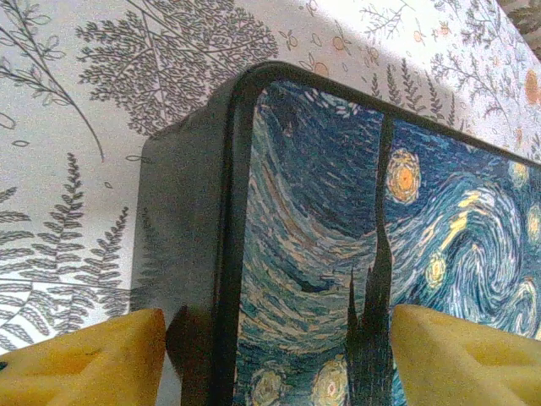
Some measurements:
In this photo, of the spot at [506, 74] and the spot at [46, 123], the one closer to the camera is the spot at [46, 123].
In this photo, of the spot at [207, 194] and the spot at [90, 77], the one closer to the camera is the spot at [207, 194].
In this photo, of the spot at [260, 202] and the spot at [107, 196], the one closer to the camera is the spot at [260, 202].
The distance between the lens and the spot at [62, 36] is twelve centimetres.
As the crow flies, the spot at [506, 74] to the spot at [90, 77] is thirty-nine centimetres.
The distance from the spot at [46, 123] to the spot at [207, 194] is eight centimetres.
